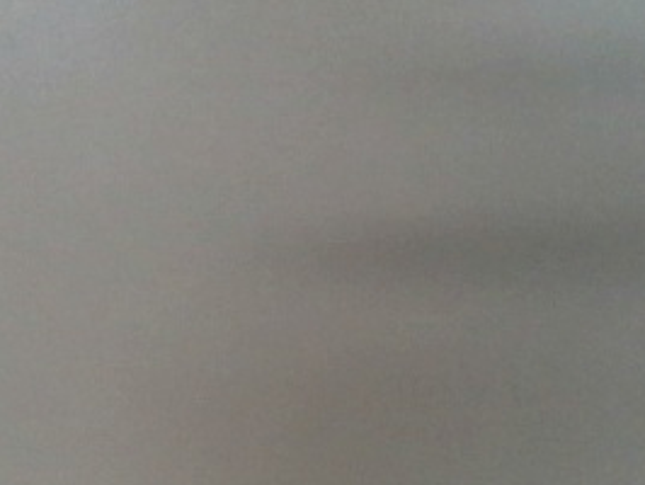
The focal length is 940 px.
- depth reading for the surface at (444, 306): 24 inches
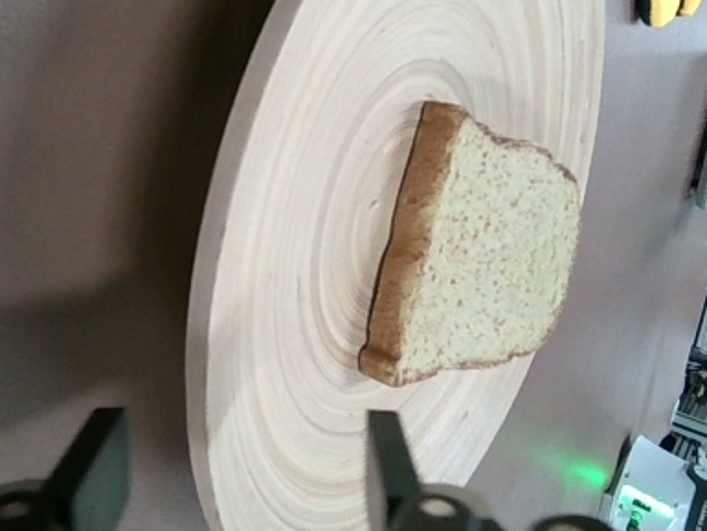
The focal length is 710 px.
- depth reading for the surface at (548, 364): 26 inches
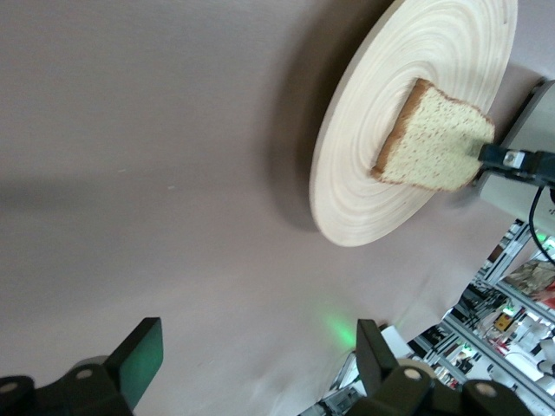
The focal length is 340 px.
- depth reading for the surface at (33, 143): 7 inches
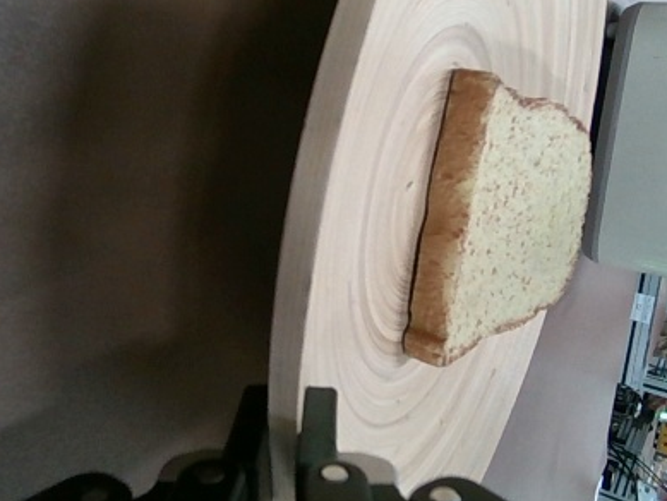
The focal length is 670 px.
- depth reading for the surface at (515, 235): 11 inches
